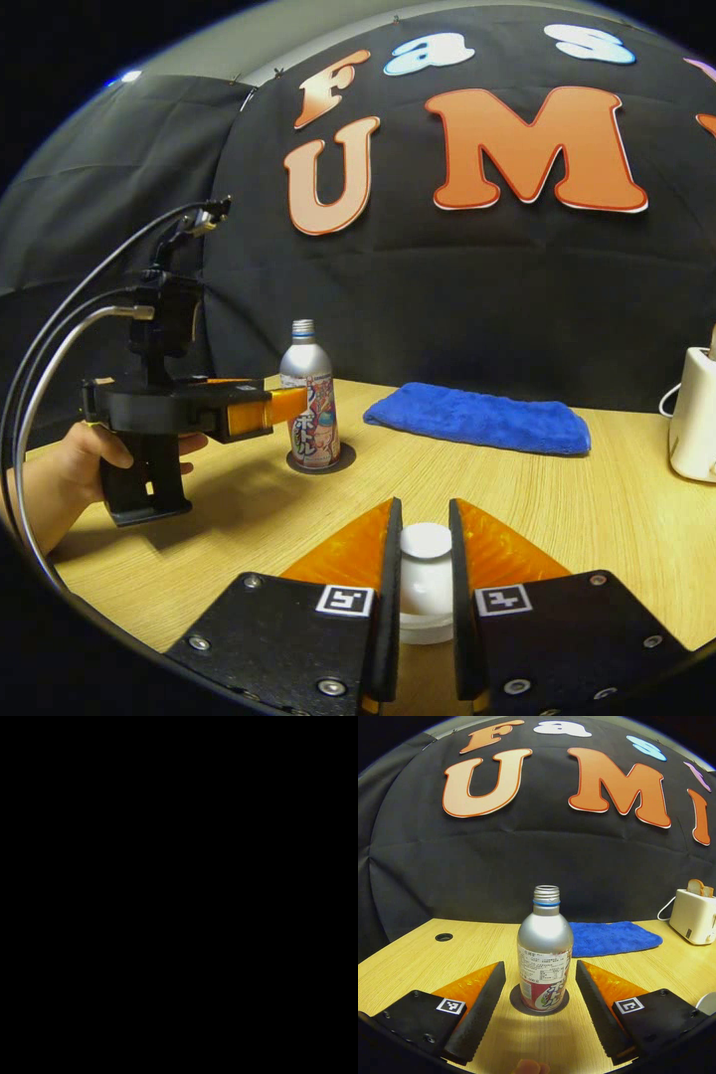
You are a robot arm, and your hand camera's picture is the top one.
dist the tabletop located at (628,517) to the point at (642,517) = 17 millimetres
dist the point at (372,310) to the teacup lid located at (426,578) = 657 millimetres
dist the point at (423,338) to the point at (644,403) = 474 millimetres
dist the point at (467,464) to the point at (595,179) = 555 millimetres
the teacup lid located at (426,578) observed depth = 90 millimetres
distant one of the tabletop located at (628,517), the point at (467,464) = the point at (467,464)
the point at (595,179) camera range = 331 millimetres
farther of the point at (644,403) and the point at (642,517) = the point at (644,403)
